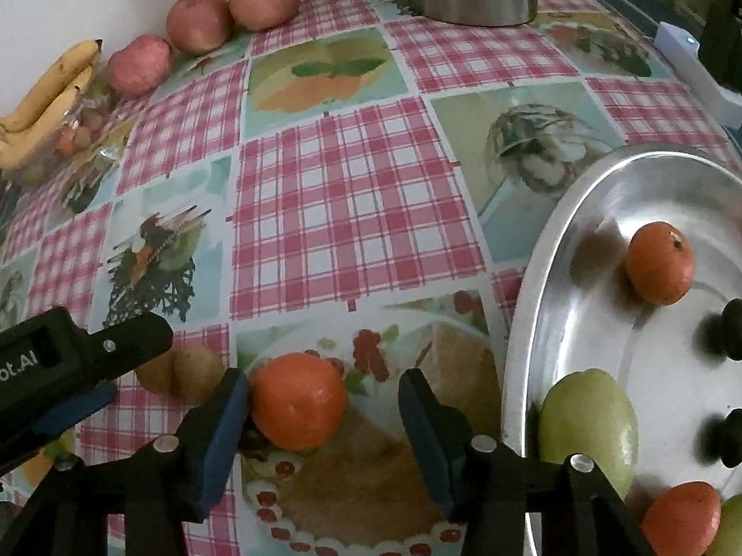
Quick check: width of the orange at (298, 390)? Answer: 0.035 m
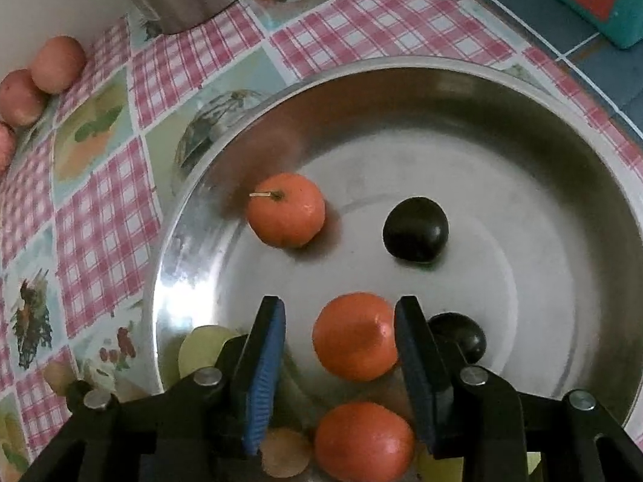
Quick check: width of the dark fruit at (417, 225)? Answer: 0.027 m
